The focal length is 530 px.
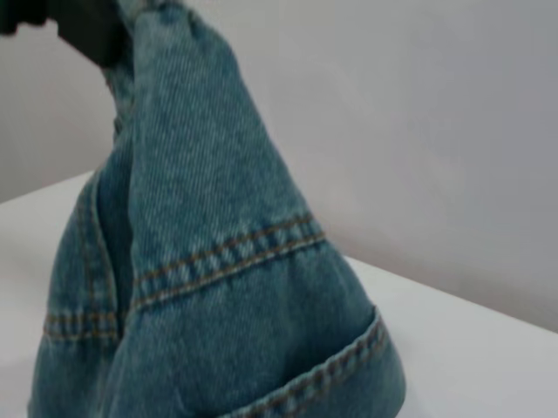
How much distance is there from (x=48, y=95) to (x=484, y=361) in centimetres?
71.0

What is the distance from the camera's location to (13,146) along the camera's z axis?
954 mm

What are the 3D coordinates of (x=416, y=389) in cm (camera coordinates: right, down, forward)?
(8.5, 11.6, 34.4)

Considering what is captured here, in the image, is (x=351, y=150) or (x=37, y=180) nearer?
(x=351, y=150)

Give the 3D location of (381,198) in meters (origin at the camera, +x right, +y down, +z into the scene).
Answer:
(0.086, -0.010, 0.472)

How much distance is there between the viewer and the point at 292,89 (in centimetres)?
49.5

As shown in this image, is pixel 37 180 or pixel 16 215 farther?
pixel 37 180

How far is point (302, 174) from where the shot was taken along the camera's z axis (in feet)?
1.74

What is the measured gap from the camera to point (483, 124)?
0.38m

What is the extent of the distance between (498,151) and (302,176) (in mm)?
204

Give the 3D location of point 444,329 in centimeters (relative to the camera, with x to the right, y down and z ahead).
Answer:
(11.8, 8.9, 39.5)

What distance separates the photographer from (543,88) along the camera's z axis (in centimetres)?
34.2

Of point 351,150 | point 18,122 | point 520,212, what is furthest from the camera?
point 18,122

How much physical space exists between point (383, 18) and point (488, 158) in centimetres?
13.1

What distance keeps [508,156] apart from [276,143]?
0.24 meters

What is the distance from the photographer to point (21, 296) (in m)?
0.50

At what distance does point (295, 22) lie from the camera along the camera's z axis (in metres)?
0.46

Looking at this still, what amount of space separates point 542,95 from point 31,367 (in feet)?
1.35

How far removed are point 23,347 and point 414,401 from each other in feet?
1.00

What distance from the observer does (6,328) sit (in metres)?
0.45

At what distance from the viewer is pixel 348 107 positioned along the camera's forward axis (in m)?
0.46

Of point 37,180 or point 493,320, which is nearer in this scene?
point 493,320

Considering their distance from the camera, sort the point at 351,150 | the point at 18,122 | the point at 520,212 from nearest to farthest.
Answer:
the point at 520,212, the point at 351,150, the point at 18,122
